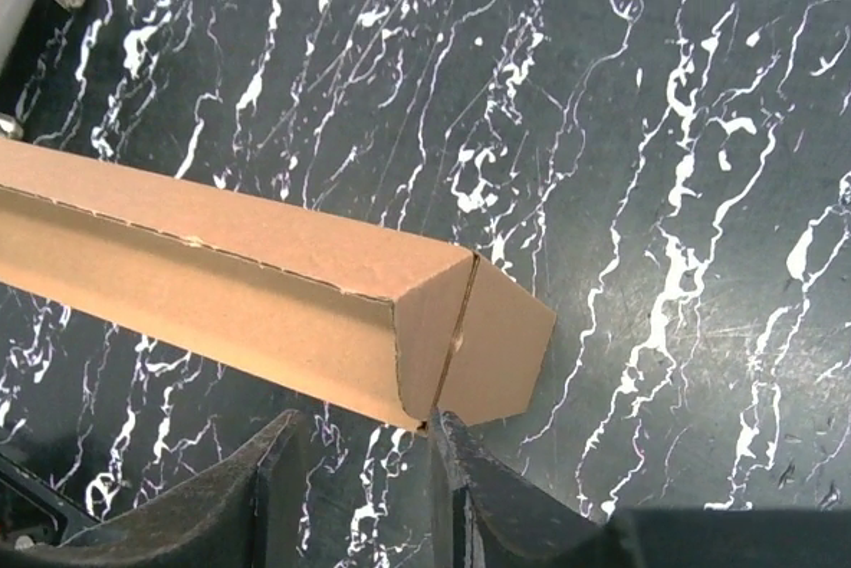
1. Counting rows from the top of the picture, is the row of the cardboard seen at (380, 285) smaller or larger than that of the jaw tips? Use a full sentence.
The row number is smaller for the cardboard seen at (380, 285).
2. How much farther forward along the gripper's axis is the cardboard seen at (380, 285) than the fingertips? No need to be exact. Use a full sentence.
The forward offset of the cardboard seen at (380, 285) from the gripper's fingertips along the gripper's pointing direction is 4 centimeters.
